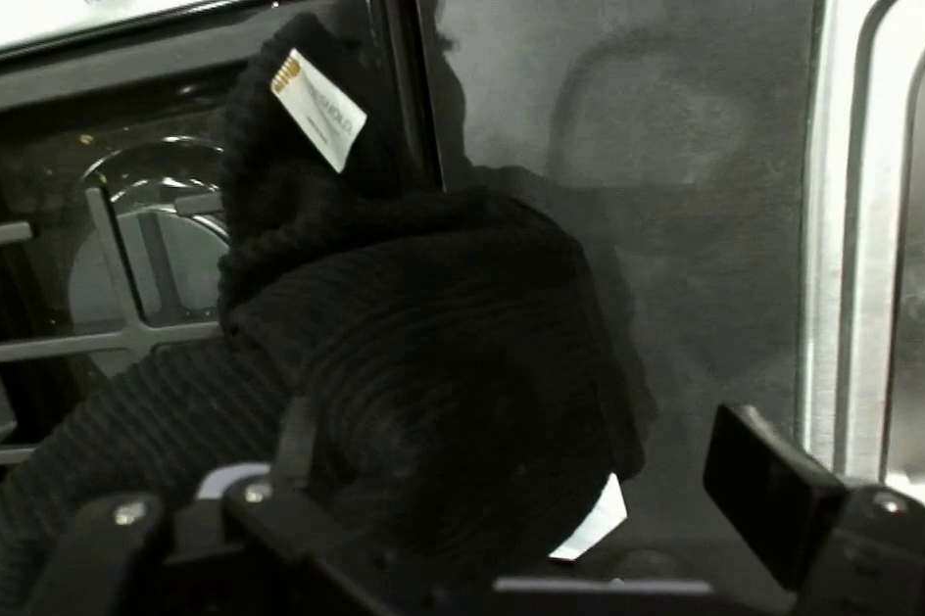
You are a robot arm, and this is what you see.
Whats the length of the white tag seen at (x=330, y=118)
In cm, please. Roughly 3.8 centimetres.
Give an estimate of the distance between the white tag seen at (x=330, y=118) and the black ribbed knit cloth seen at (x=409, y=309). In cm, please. Roughly 8.6 centimetres.
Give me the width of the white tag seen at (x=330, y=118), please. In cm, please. Roughly 2.2 centimetres.
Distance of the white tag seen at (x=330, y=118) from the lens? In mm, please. Roughly 278 millimetres.
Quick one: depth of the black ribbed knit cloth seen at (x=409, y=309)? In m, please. Roughly 0.250 metres.
